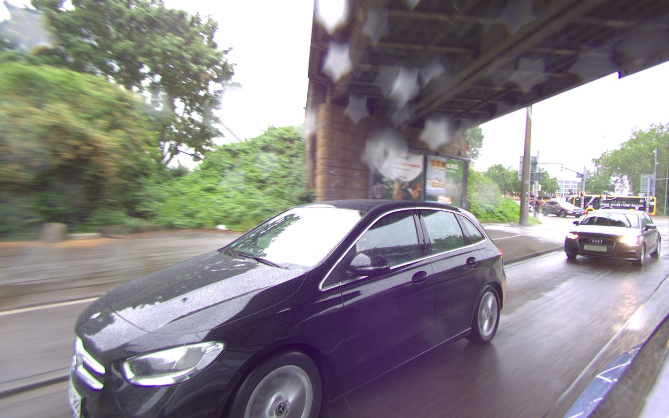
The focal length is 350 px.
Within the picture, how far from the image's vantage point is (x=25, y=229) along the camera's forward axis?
338 inches

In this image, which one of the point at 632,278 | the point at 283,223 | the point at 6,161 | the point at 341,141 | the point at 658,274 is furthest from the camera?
the point at 341,141

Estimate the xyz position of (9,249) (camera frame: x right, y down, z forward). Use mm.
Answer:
(-6859, 909, 7397)

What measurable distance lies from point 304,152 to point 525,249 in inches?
439

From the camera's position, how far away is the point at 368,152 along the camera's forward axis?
1431 centimetres

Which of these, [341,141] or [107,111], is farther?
[341,141]

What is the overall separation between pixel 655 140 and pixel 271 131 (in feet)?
243

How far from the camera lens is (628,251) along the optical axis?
28.2 ft

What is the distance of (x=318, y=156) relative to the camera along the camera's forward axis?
1307 centimetres

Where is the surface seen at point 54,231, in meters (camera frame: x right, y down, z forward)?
(-6.65, 0.60, 8.35)

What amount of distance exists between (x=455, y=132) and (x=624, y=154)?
63929 mm

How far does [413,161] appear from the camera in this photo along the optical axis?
16198 mm

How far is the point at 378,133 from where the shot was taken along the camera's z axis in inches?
577

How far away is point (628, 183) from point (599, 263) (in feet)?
242

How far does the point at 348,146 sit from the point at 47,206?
9525mm

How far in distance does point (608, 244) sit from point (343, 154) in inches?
334

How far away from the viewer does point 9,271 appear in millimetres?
5914

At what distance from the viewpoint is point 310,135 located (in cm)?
1465

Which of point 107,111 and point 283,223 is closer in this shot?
point 283,223

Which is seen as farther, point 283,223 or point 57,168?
point 57,168

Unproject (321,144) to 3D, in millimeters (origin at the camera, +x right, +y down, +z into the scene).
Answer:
(-320, -2183, 12949)

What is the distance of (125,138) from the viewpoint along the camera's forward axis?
10378mm

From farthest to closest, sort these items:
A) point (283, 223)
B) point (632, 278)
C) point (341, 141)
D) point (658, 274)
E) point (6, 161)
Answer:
1. point (341, 141)
2. point (6, 161)
3. point (658, 274)
4. point (632, 278)
5. point (283, 223)
